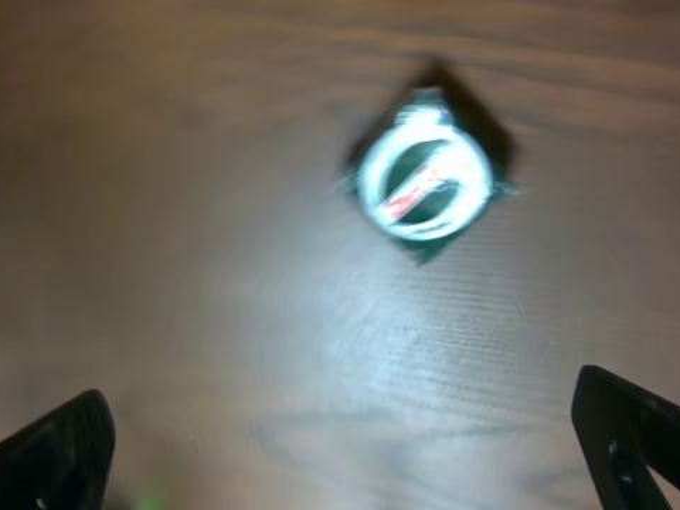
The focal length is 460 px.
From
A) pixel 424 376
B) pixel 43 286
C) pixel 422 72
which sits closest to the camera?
pixel 422 72

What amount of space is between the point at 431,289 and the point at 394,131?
93 mm

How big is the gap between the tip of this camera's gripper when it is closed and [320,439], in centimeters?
24.3

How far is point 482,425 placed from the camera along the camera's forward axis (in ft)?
0.947

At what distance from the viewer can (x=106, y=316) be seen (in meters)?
0.315

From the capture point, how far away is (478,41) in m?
0.210

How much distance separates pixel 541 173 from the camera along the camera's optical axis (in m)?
0.226

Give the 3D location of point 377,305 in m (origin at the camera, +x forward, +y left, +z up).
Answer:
(0.271, -0.022, -0.029)

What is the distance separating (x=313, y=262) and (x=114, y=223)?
0.130 metres

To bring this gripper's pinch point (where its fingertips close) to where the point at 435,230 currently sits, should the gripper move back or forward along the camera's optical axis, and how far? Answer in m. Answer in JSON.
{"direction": "forward", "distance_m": 0.134}

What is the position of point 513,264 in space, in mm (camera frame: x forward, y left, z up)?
(246, -92, -5)

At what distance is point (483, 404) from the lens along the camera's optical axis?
0.283m

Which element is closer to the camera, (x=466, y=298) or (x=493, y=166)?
(x=493, y=166)

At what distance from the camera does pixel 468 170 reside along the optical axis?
0.695 feet

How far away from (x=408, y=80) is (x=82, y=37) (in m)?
0.177

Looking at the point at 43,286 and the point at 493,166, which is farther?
the point at 43,286

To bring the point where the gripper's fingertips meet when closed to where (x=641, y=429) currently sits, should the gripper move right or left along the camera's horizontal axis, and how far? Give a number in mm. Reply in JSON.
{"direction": "right", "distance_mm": 52}

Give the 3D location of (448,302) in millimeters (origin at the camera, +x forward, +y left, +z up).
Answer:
(262, -61, -27)

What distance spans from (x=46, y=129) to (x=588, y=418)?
30.6 cm

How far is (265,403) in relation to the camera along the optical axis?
0.316 meters

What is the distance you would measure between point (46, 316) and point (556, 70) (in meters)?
0.356

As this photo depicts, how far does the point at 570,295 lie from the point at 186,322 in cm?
23.3

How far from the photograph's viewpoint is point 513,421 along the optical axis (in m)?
0.283

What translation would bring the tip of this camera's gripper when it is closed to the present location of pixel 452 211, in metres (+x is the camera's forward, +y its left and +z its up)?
(0.127, -0.056, 0.055)

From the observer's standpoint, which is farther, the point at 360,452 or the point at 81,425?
the point at 360,452

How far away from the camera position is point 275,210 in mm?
261

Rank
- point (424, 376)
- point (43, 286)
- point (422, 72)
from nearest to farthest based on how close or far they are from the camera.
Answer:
point (422, 72)
point (424, 376)
point (43, 286)
